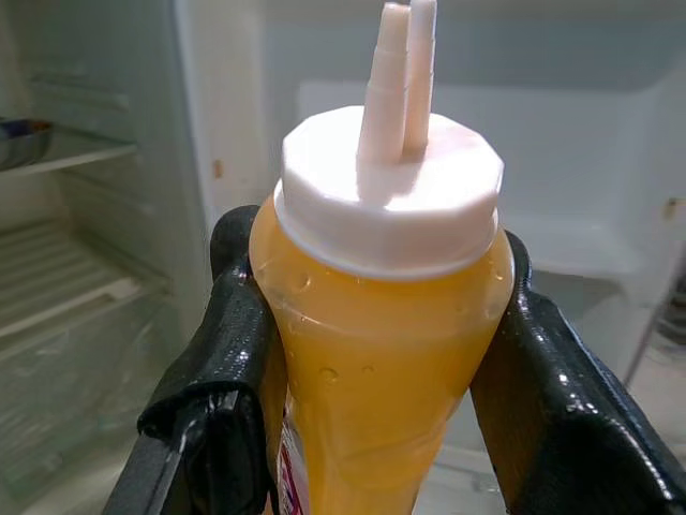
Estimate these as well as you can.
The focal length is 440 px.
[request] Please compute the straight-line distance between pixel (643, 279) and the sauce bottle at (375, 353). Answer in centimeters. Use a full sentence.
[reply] Going straight from pixel (643, 279) to the sauce bottle at (375, 353) covers 31.5 cm.
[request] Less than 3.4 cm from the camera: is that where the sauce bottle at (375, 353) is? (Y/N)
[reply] N
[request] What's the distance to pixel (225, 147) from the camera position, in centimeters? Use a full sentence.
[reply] Looking through the camera, pixel (225, 147) is about 35.4 cm away.
